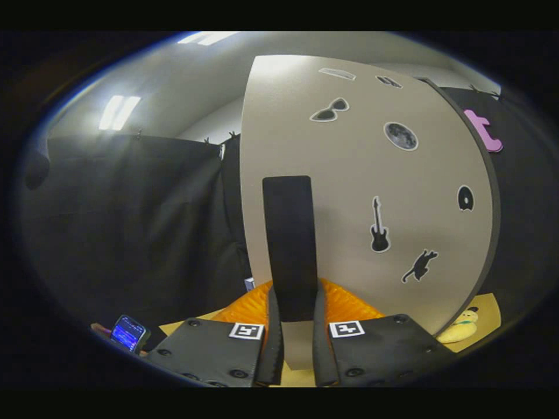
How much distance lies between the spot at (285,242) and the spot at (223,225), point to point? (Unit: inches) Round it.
Around 51 inches.
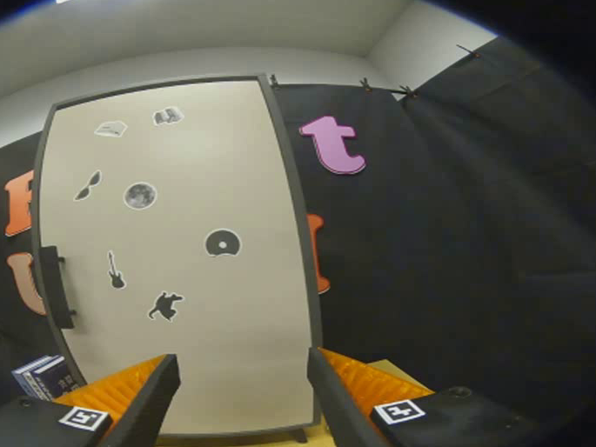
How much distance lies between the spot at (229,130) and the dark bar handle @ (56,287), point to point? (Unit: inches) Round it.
Around 13 inches.
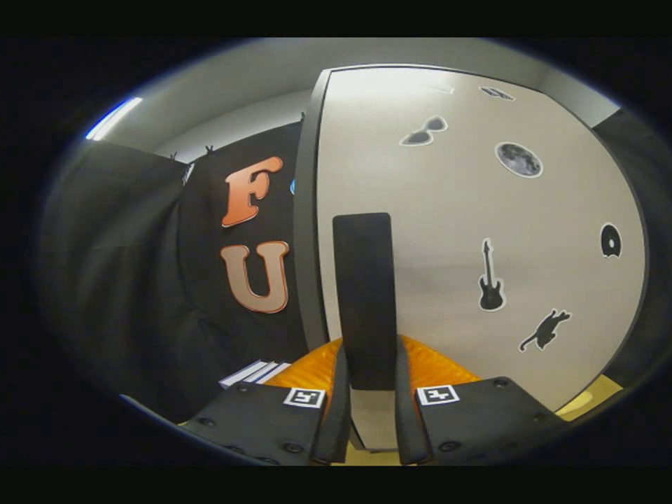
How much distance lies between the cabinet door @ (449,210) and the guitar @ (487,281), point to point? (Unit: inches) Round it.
Around 3 inches.
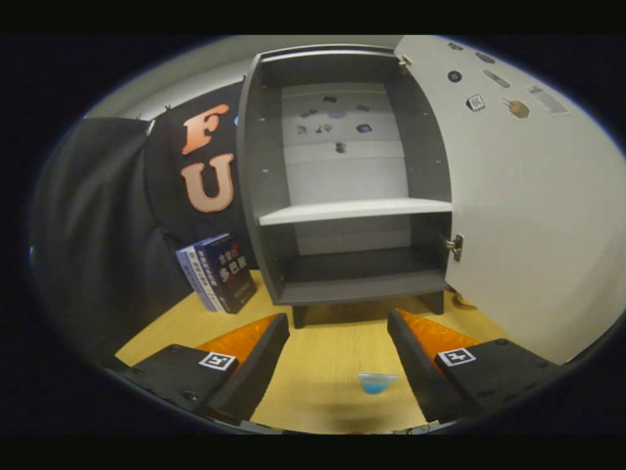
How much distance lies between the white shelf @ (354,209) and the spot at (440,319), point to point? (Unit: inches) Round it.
Around 16 inches.
